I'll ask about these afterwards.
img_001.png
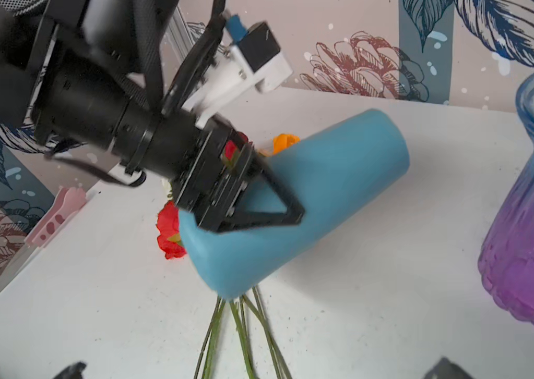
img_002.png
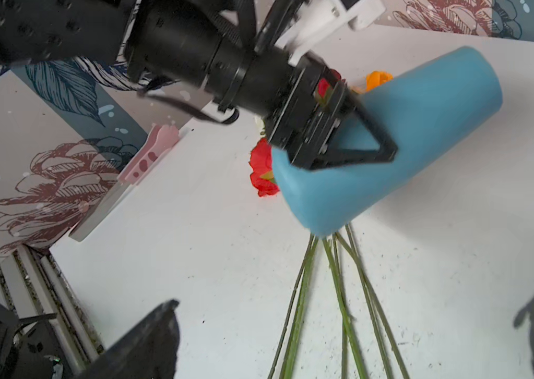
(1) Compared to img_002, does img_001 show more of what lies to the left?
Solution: No.
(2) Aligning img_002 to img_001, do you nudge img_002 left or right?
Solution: Left.
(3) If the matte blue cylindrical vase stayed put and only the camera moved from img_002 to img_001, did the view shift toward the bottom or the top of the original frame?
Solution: The top.
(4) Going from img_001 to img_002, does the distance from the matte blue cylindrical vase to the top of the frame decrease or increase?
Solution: Decrease.
